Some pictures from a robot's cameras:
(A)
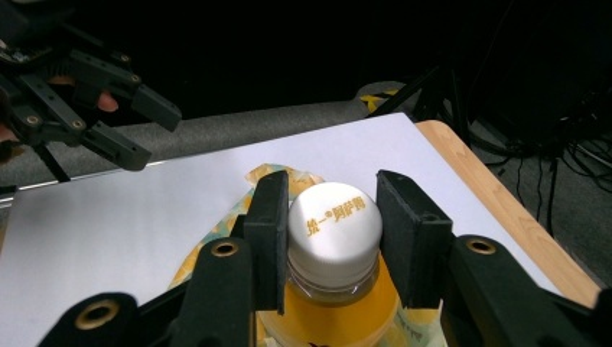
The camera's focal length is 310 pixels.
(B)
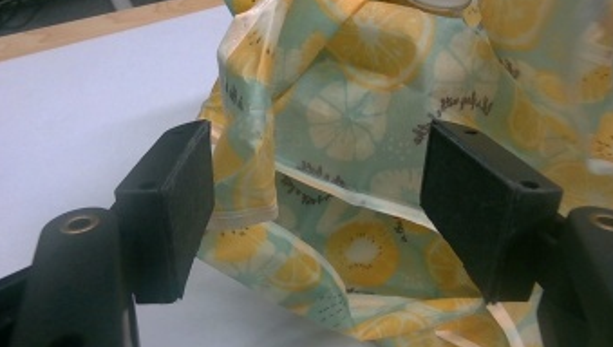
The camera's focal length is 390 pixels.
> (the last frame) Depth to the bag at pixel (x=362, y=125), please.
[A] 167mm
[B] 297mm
[A]
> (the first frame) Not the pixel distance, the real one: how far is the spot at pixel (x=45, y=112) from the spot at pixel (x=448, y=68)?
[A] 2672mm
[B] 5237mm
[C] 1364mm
[C]
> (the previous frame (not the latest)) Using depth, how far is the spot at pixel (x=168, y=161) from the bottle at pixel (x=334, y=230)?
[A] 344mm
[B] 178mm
[A]
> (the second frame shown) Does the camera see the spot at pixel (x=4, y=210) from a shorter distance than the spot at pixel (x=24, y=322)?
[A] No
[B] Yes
[A]
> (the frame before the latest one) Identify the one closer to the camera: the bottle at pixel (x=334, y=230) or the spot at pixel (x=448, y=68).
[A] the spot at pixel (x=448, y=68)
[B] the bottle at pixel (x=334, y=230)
[B]
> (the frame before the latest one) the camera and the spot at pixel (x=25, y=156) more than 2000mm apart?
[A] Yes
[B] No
[B]
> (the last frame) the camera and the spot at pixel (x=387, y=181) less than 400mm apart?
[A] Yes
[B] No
[A]
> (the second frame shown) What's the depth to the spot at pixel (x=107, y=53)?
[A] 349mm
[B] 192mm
[A]
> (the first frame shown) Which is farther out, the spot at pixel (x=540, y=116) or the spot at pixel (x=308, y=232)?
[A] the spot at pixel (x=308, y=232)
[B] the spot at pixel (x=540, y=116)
[B]
